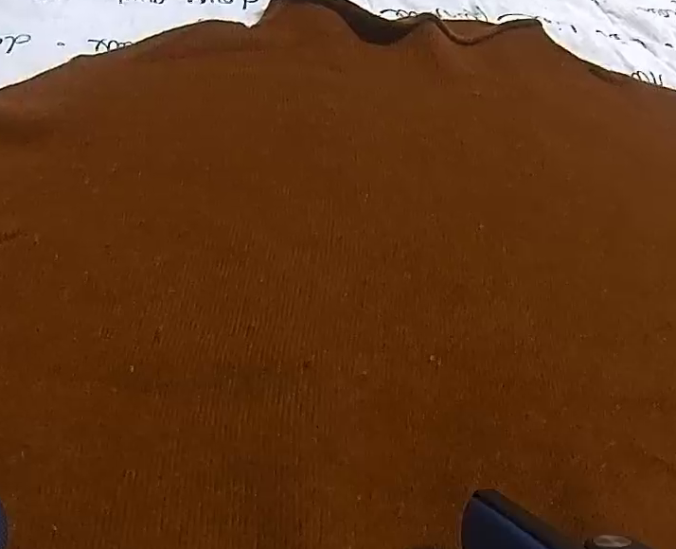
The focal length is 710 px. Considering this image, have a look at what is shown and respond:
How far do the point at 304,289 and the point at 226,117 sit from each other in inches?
4.31

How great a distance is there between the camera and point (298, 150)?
0.280m

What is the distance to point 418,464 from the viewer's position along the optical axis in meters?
0.176

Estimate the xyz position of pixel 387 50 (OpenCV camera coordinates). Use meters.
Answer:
(0.029, -0.119, 0.365)

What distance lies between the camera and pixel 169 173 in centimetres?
26.2

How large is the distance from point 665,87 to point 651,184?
0.117 metres

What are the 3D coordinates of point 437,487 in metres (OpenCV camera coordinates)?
(0.026, 0.053, 0.172)

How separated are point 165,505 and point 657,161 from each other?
266mm

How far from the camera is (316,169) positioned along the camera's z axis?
0.272m

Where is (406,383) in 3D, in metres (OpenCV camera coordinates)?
(0.020, 0.030, 0.197)

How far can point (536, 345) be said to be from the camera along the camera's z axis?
214mm

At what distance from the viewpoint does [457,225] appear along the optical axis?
10.06 inches

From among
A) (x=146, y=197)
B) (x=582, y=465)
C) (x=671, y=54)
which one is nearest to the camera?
(x=582, y=465)

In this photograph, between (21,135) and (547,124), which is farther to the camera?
(547,124)

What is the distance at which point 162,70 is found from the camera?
32.8cm

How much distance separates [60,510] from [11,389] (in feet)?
0.133

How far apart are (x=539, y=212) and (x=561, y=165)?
0.041m

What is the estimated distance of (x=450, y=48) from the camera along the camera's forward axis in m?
0.372

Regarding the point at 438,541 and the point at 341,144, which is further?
the point at 341,144

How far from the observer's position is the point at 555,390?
0.201 meters

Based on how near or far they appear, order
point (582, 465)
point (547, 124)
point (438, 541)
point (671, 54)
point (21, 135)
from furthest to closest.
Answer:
point (671, 54) → point (547, 124) → point (21, 135) → point (582, 465) → point (438, 541)

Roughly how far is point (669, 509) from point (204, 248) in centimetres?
16.5
